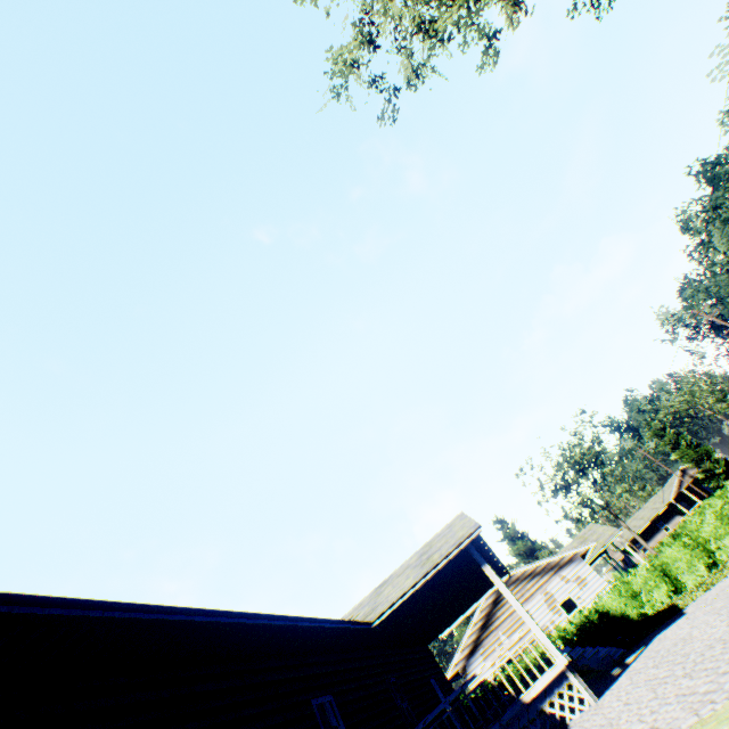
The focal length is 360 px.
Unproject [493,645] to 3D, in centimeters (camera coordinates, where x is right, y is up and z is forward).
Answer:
(785, -1706, 2214)

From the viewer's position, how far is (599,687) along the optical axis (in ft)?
31.8

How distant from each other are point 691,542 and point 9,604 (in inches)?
1085

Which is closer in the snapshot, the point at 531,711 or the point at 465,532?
the point at 531,711

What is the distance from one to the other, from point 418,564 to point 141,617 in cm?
1050

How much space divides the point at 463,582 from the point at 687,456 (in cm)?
5053

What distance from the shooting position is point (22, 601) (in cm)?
361

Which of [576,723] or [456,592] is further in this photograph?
[456,592]

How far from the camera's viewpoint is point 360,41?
12383mm

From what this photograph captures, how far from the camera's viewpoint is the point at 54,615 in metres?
3.82

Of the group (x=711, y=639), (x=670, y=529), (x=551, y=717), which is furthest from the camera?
(x=670, y=529)

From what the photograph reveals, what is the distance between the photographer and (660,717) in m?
5.29

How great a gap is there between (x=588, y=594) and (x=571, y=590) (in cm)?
89

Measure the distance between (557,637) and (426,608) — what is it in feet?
37.1

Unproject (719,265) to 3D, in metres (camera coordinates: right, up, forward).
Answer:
(74.77, 20.76, 76.81)

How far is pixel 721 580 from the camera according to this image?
39.6 feet

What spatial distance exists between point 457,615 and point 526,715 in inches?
402

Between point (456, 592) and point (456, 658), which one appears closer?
point (456, 592)

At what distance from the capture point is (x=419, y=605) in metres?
12.8

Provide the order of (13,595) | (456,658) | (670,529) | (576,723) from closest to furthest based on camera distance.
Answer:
1. (13,595)
2. (576,723)
3. (456,658)
4. (670,529)

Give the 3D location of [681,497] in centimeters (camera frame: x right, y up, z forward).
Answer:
(5255, -2198, 6038)

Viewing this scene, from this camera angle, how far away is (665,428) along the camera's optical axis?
167 feet

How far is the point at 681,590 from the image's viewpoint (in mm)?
18984
